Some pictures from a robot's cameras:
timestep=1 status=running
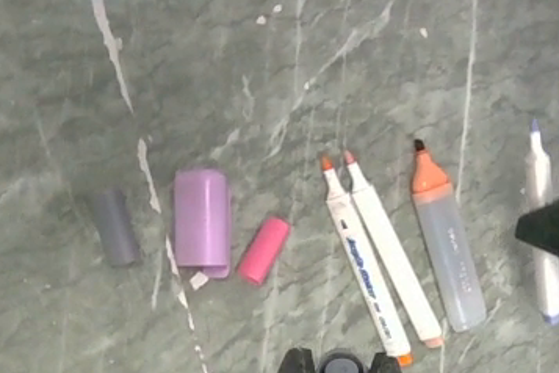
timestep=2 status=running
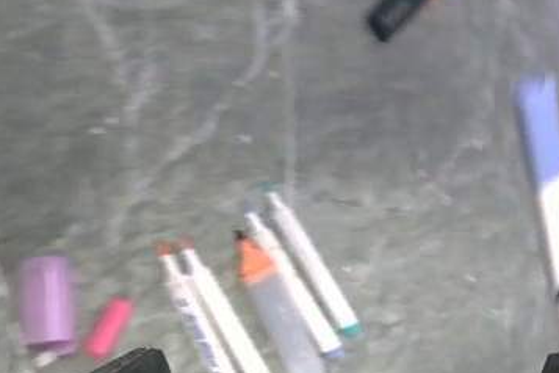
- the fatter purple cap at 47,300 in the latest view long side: 4 cm
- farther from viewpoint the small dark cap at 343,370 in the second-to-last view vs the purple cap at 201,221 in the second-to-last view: the purple cap
